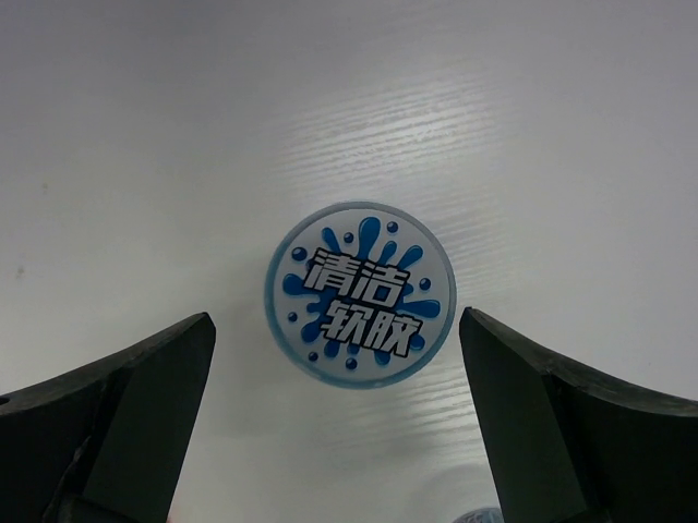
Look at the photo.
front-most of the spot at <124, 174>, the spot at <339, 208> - the spot at <339, 208>
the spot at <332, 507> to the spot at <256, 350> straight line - 9.5 centimeters
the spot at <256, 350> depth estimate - 21.8 centimeters
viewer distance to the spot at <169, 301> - 21.4 centimeters
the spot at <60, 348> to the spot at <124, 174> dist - 9.5 centimeters
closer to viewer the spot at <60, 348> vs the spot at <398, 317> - the spot at <398, 317>
